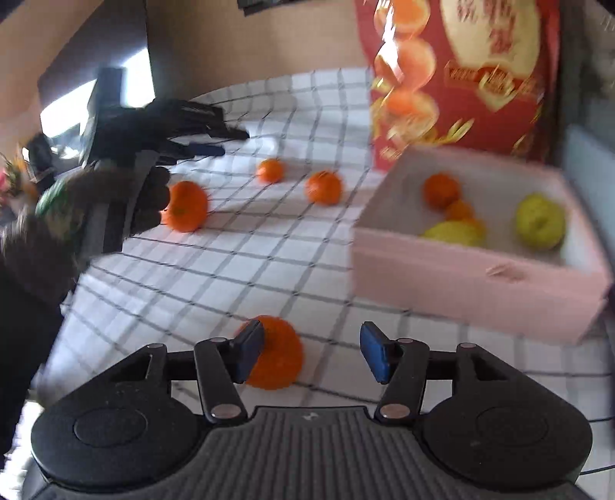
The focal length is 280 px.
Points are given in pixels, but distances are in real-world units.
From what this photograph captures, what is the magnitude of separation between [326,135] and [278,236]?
0.218m

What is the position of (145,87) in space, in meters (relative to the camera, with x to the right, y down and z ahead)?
(-0.305, -0.316, 0.396)

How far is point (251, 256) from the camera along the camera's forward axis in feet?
0.991

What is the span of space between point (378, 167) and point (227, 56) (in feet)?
1.221

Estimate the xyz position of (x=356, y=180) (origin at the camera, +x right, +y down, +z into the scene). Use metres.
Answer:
(0.069, -0.116, 0.411)

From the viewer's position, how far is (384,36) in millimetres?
274

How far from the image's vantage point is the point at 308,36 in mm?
376

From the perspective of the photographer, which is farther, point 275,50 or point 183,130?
point 275,50

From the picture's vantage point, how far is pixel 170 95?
1.767 ft

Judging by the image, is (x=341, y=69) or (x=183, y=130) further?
(x=341, y=69)

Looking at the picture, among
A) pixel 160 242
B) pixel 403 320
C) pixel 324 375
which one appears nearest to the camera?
pixel 324 375

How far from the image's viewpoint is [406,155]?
1.008ft

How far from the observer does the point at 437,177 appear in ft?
1.003

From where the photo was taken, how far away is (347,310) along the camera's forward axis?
22.7 cm

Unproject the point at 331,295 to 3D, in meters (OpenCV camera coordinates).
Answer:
(0.017, 0.032, 0.242)

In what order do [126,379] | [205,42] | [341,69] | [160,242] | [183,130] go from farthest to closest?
[205,42], [341,69], [160,242], [183,130], [126,379]

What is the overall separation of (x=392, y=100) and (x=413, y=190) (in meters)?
0.126

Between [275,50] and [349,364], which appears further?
[275,50]

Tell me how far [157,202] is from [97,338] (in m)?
0.159

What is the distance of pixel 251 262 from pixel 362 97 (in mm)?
327

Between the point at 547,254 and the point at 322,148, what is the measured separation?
14.09 inches

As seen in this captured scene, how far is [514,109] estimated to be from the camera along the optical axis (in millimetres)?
230

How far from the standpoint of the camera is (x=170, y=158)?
0.842 feet
